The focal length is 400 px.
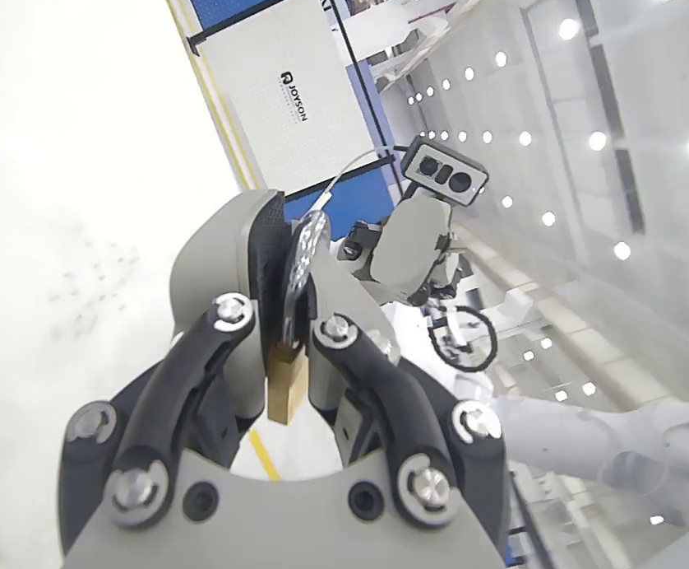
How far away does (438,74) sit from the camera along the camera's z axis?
6681 mm

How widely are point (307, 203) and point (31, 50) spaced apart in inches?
112.74

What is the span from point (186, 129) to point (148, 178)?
0.564ft

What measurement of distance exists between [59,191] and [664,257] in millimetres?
5869

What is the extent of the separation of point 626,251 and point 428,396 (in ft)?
20.248

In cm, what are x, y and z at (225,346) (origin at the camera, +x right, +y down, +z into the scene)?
(-2.6, 1.4, 8.7)

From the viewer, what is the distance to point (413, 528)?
65 millimetres

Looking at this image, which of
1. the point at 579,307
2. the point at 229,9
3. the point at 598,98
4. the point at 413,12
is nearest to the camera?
the point at 229,9

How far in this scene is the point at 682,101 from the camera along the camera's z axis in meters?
3.719

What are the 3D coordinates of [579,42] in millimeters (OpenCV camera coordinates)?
(2698, -2732, 4356)

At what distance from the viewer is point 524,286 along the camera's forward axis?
668.0 cm

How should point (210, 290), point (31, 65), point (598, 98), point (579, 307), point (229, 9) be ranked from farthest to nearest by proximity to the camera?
1. point (579, 307)
2. point (598, 98)
3. point (229, 9)
4. point (31, 65)
5. point (210, 290)

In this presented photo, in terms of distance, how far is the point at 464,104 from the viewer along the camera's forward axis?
659.0 cm

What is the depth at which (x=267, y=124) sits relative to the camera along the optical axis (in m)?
2.778

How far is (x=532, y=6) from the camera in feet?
15.204

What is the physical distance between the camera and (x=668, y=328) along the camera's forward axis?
507.8 cm

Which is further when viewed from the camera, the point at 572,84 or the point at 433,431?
the point at 572,84

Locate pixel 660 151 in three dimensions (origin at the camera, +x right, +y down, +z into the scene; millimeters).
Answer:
(3276, -1357, 4161)

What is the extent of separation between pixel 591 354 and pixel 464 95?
4.346 metres

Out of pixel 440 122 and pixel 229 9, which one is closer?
pixel 229 9

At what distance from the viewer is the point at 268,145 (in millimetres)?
2836

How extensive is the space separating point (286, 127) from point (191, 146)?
2.471 meters
